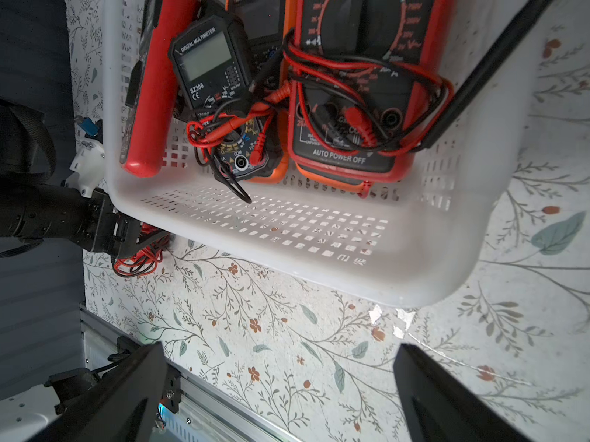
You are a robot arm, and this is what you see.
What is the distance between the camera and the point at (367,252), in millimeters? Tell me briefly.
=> Relative to the camera, the point at (367,252) sits at a depth of 172 millimeters.
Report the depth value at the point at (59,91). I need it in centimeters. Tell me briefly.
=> The distance between the lens and the point at (59,91) is 55 centimeters.
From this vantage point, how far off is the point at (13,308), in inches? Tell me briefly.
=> The camera sees the point at (13,308) at a depth of 20 inches.
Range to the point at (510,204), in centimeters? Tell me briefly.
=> The point at (510,204) has a depth from the camera of 19 centimeters.
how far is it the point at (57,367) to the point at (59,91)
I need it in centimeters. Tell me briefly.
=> The straight-line distance between the point at (57,367) and the point at (59,91) is 62 centimeters.
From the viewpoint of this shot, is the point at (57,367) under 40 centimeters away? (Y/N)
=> N
